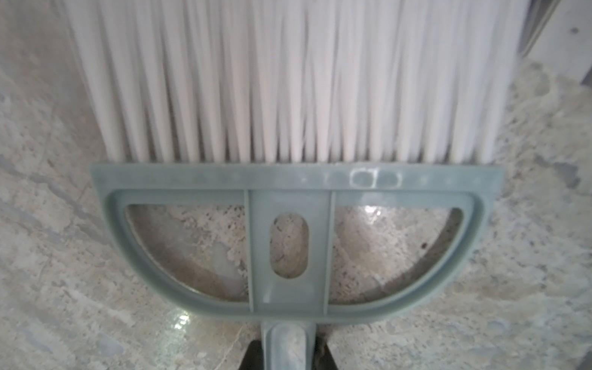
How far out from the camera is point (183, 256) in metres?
0.082

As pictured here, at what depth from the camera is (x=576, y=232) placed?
3.13 inches

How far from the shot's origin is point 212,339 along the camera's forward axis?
0.089 metres

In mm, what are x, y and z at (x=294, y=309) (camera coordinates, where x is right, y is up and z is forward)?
(-1, -40, 82)

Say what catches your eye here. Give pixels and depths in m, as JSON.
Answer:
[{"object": "brush", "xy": [289, 201], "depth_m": 0.074}]

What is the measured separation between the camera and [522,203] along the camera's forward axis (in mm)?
77

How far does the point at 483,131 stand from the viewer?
0.073m

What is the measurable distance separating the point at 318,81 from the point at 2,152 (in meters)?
0.097

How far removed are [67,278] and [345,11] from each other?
0.388 ft

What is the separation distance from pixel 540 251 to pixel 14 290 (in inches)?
7.12

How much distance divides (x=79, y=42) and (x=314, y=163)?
68 mm

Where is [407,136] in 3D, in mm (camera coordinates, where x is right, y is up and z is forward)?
(29, 11, 70)

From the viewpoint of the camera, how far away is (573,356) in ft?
0.296

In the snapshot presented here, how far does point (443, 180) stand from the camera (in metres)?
0.071

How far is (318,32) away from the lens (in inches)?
2.60
